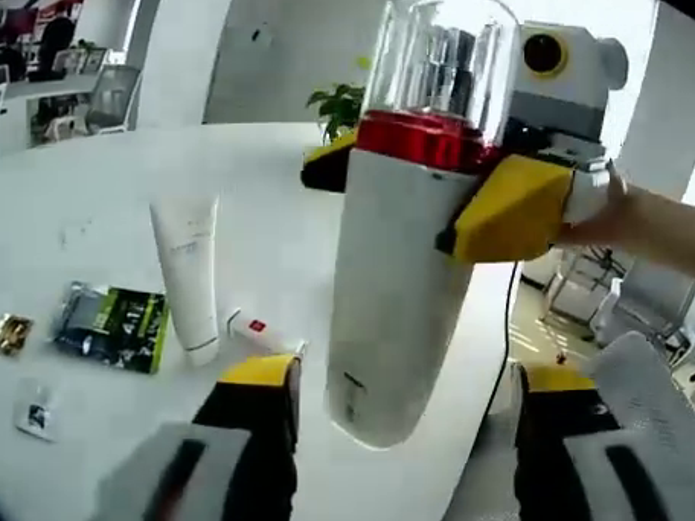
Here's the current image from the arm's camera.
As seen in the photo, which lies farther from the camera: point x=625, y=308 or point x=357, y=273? Point x=625, y=308
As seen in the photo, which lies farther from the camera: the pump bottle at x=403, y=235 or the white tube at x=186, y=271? The white tube
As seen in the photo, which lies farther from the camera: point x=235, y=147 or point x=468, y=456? Point x=235, y=147
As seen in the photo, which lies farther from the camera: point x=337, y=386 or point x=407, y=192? Point x=337, y=386
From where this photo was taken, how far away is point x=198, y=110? Around 101.7 inches
